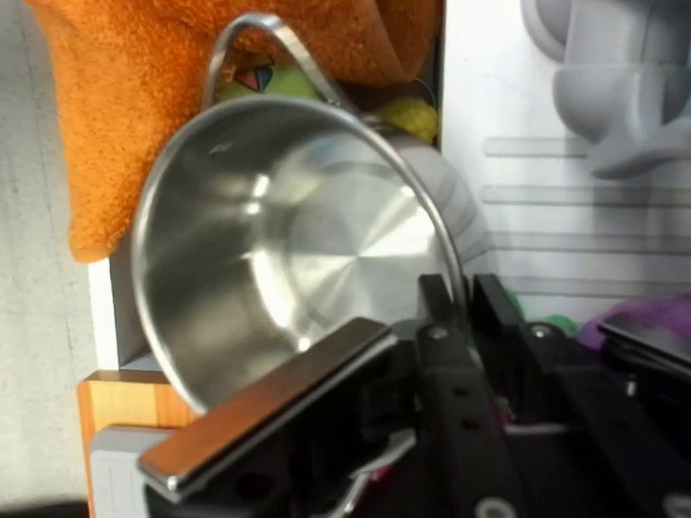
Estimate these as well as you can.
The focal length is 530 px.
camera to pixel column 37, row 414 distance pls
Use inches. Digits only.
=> 37
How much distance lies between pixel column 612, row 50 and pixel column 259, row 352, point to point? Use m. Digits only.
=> 0.16
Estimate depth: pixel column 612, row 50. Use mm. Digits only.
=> 136
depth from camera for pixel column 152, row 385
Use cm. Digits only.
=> 24
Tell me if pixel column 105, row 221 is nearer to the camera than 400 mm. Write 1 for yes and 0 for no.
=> 1
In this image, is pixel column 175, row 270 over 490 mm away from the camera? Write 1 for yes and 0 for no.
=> 0
